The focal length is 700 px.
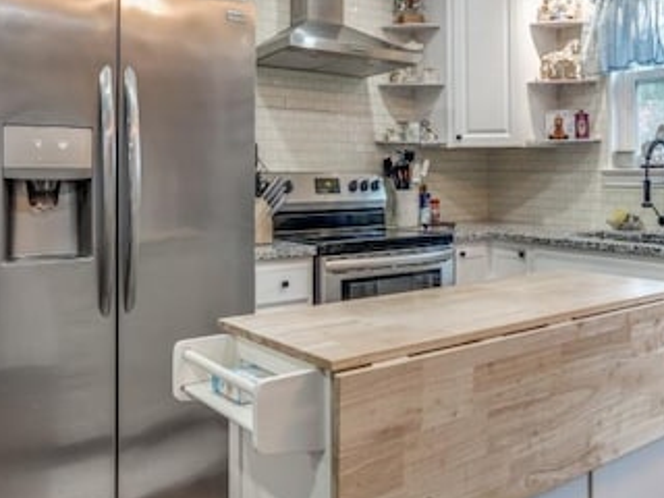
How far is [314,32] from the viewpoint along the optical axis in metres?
3.25

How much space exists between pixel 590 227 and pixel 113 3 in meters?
2.80

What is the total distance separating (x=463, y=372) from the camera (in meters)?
1.38

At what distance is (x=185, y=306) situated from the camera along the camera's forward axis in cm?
257

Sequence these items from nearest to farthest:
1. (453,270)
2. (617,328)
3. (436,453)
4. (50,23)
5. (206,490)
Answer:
(436,453) < (617,328) < (50,23) < (206,490) < (453,270)

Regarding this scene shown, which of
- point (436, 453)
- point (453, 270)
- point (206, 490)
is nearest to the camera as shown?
point (436, 453)

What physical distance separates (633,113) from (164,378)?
111 inches

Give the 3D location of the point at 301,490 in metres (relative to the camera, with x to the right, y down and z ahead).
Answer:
(-0.05, 0.44, 1.37)

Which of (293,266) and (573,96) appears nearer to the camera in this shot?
(293,266)

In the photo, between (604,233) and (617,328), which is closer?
(617,328)

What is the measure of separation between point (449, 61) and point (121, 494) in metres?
2.71

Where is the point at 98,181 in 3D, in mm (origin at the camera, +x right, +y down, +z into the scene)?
(-746, -227, 2357)

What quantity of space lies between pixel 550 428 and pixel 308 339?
22.8 inches

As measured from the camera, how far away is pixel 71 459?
2425 mm

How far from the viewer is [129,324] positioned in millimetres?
2465

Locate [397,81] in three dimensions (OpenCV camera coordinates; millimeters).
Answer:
(387, -982, 4018)

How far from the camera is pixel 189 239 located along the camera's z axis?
2.55 m

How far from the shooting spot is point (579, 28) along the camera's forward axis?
12.6ft

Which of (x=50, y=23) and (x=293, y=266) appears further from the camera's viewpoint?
(x=293, y=266)

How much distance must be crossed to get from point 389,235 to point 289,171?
682mm

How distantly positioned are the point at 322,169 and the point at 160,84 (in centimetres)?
157

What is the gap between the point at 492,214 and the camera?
4.56m

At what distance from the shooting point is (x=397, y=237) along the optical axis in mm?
3361
